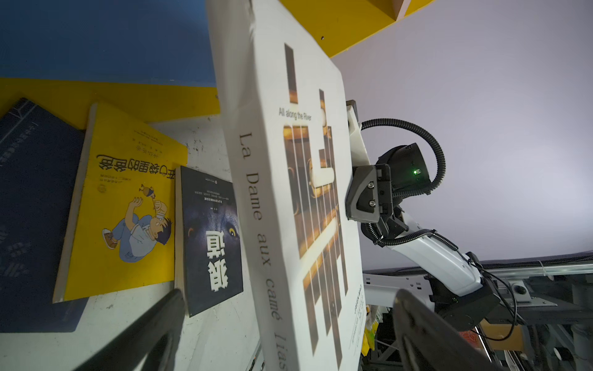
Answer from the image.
fingertips to the dark book at (212, 237):
0.31 m
the yellow book at (128, 198) distance (gripper tips):
0.27 m
